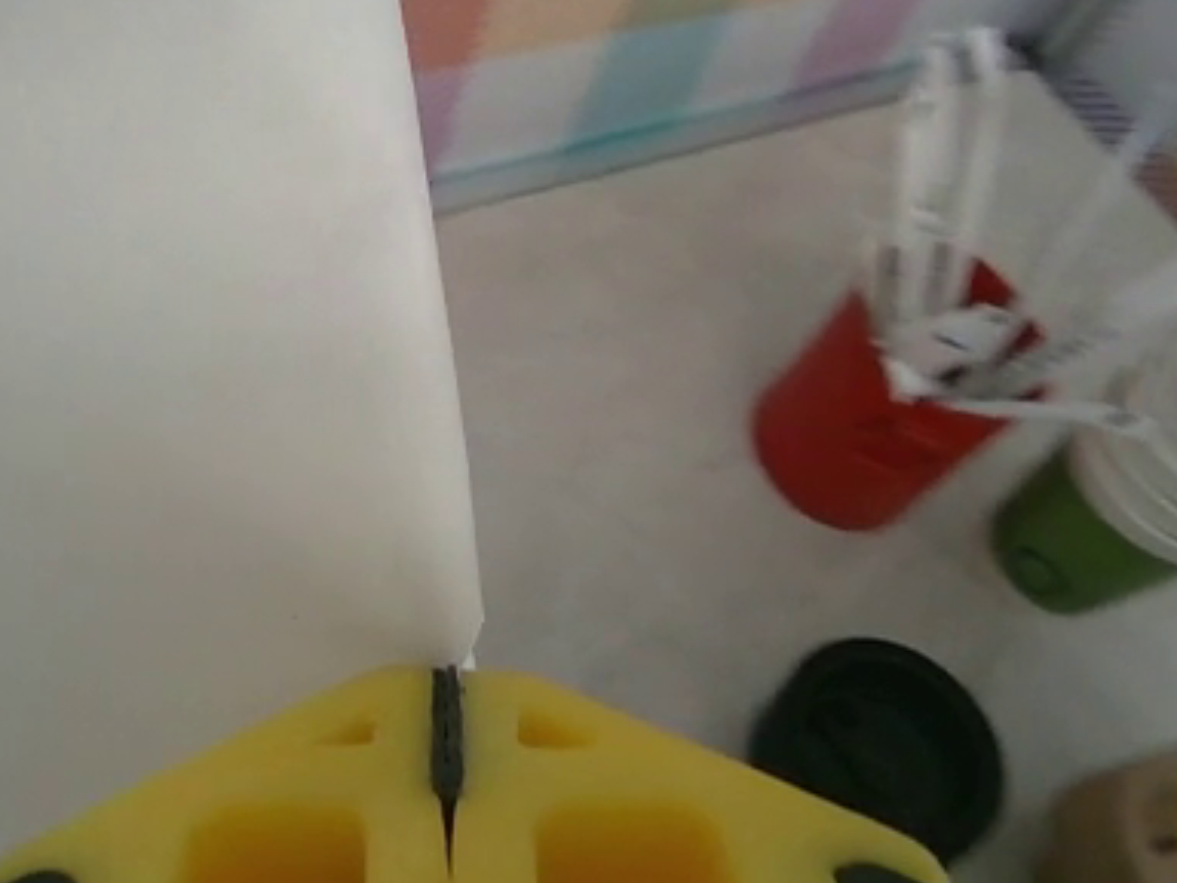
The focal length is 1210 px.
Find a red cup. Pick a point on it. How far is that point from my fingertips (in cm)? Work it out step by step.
Where the fingertips would meet: pixel (449, 738), depth ≈ 9.3 cm
Red cup: pixel (847, 449), depth ≈ 55.0 cm
Forward = object depth − fingertip depth = 55.0 − 9.3 = 45.7 cm
Right of the fingertips ≈ 18.6 cm
Down from the fingertips ≈ 4.1 cm
Total distance = √(forward² + right² + down²) = √(45.7² + 18.6² + 4.1²) = 49.5 cm
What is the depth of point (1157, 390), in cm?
48.2
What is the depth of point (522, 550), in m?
0.551
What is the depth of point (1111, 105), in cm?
88.5
